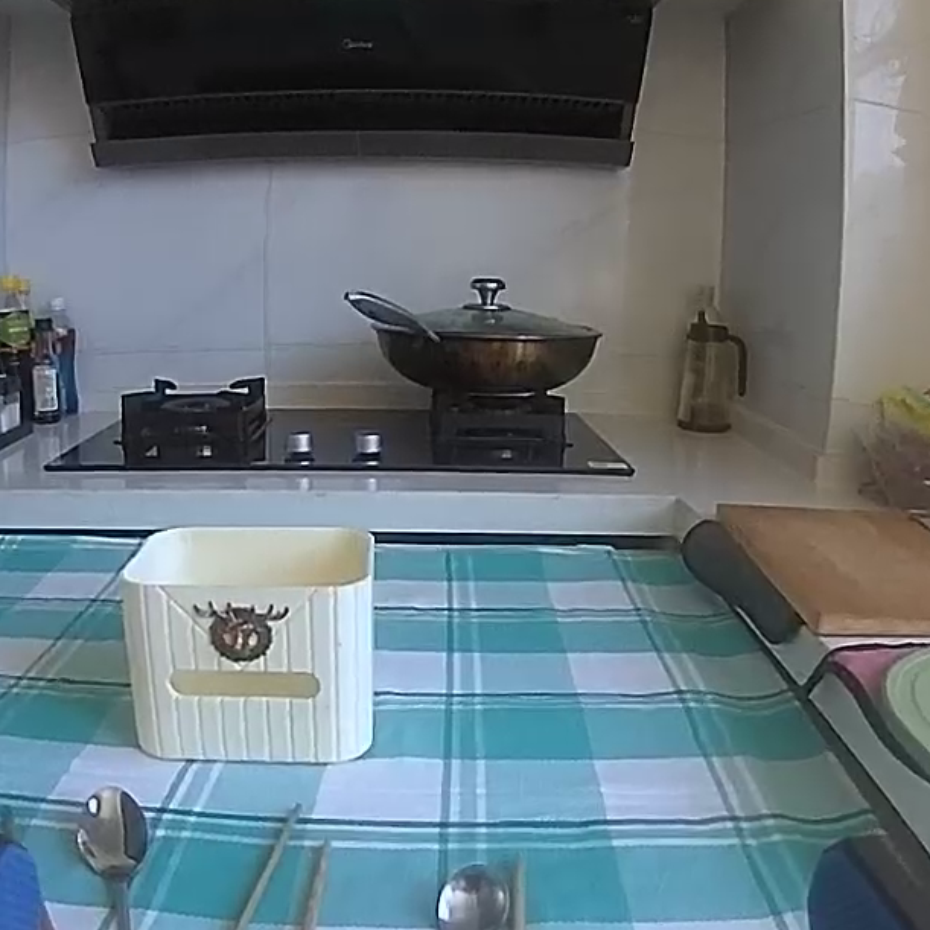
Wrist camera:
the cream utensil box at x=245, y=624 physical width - 16cm
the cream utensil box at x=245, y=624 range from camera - 57cm
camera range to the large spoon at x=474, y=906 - 45cm
